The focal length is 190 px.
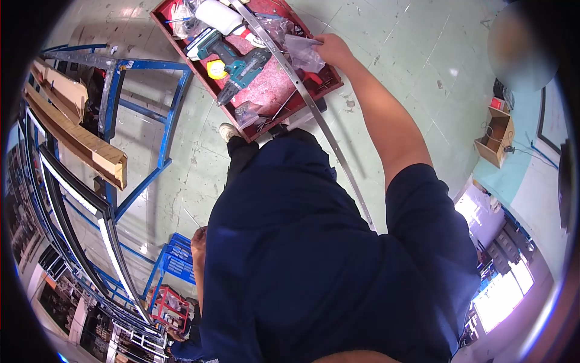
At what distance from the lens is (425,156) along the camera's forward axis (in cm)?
23.9

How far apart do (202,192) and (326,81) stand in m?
1.38

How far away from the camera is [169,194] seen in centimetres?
146.4

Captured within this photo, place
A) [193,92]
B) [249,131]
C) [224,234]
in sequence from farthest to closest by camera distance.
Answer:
[193,92] > [249,131] > [224,234]

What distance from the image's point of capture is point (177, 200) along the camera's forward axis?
1508 millimetres

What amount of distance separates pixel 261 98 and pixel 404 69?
1.28 m

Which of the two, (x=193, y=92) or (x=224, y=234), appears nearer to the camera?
(x=224, y=234)

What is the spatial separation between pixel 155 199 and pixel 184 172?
527 millimetres

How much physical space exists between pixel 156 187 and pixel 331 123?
5.277 feet

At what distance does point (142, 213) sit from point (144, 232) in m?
0.32

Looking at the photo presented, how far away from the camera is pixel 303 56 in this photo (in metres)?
0.43

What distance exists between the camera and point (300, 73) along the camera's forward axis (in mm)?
521

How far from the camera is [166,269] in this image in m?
1.69

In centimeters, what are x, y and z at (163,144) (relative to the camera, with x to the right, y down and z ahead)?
(-86.4, -28.1, 104.7)

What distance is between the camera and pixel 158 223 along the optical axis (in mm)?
1643

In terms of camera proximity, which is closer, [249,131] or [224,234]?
[224,234]

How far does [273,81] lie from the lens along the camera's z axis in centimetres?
53.1

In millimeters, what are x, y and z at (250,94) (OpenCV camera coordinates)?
(-126, -298, 549)

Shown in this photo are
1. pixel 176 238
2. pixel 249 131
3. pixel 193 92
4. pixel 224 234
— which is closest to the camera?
pixel 224 234

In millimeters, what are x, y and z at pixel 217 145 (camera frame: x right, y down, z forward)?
(-529, -296, 1284)

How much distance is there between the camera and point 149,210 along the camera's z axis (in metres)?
1.56

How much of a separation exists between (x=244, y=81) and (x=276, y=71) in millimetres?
120
